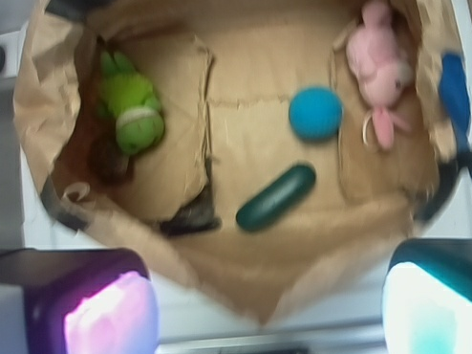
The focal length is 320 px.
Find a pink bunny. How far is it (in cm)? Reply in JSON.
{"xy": [377, 62], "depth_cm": 23.5}
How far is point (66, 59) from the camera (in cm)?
17.1
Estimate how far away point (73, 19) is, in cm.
16.1
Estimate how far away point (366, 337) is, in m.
0.251
